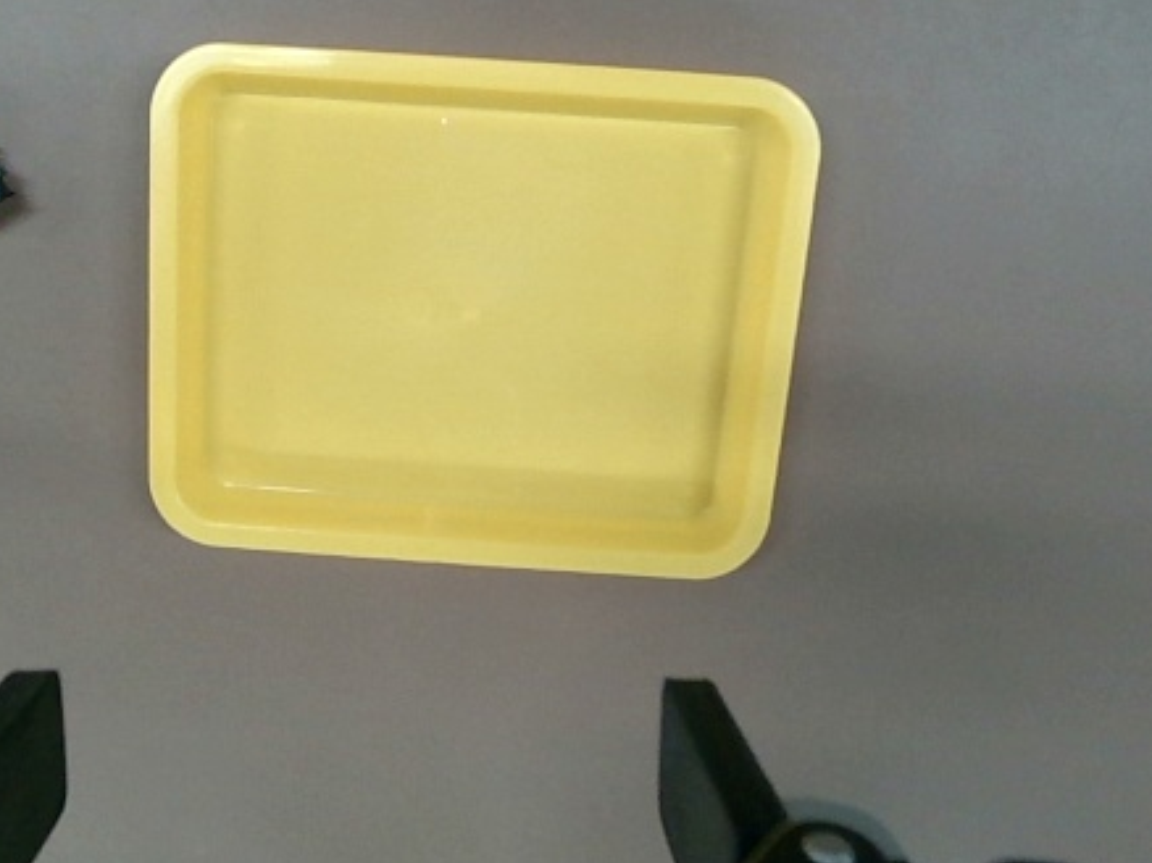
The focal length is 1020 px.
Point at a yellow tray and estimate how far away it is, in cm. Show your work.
Location: (477, 301)
Endpoints: (150, 291), (793, 332)
Size in pixels = √((793 - 150)² + (332 - 291)²) = 644 px
True size ≈ 33.1 cm
Distance from the camera = focal length × true size / size in pixels = 1020 × 33.1 / 644 = 52.4 cm
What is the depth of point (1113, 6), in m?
0.507
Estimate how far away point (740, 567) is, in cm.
57.3
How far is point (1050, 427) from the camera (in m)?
0.551
